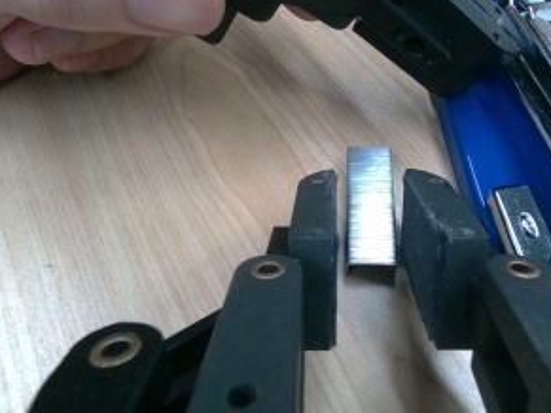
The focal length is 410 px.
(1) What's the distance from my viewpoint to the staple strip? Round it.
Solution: 0.10 m
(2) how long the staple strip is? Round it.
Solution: 0.03 m
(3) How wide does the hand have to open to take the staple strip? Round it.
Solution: 0.01 m
